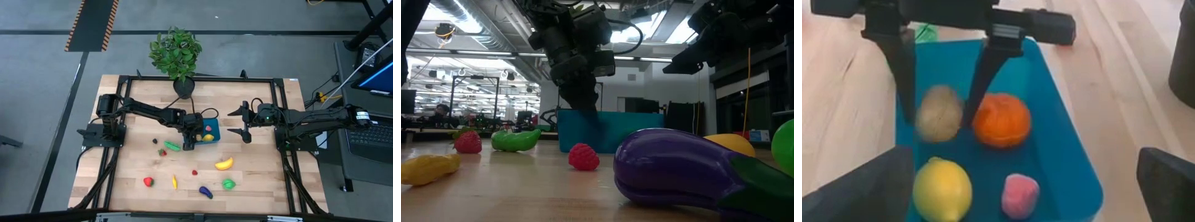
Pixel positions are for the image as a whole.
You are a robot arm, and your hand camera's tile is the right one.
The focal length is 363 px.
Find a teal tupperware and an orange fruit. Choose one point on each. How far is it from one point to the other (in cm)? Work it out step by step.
Teal tupperware: pixel (1063, 153), depth ≈ 27.8 cm
Orange fruit: pixel (1001, 121), depth ≈ 30.3 cm
Difference in the image plane ≈ 5.3 cm
Depth difference = 30.3 − 27.8 = 2.5 cm
Straight-line distance = √(difference in the image plane² + depth difference²) = √(5.3² + 2.5²) = 5.9 cm
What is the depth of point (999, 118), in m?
0.303
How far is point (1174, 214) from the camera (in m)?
0.090
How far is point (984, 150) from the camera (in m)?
0.322
